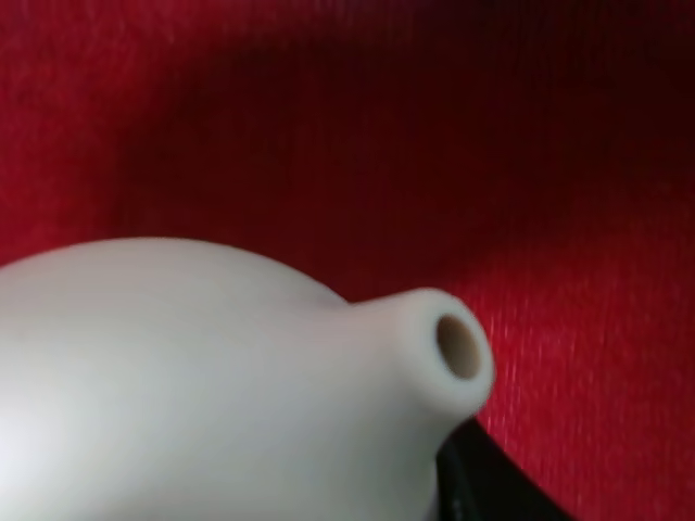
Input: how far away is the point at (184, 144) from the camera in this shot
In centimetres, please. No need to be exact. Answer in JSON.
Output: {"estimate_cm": 15}
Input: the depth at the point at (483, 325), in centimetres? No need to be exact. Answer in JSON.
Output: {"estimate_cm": 17}
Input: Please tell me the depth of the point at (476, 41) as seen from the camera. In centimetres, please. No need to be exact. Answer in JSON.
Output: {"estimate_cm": 15}
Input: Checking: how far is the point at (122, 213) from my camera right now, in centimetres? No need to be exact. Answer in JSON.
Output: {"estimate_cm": 15}
